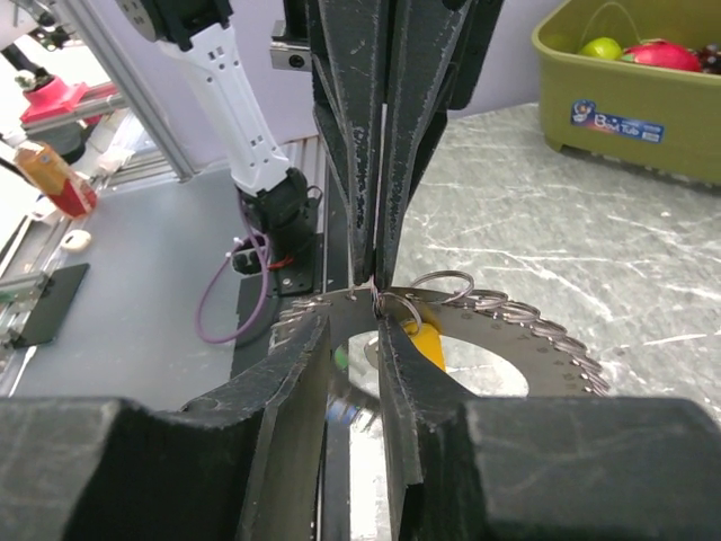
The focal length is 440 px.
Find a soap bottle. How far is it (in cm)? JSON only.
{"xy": [41, 163], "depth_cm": 81.0}
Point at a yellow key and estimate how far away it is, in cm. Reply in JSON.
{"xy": [426, 340], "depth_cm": 17.0}
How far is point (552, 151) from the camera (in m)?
0.71
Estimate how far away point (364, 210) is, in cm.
12.6
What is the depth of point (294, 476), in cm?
9.4
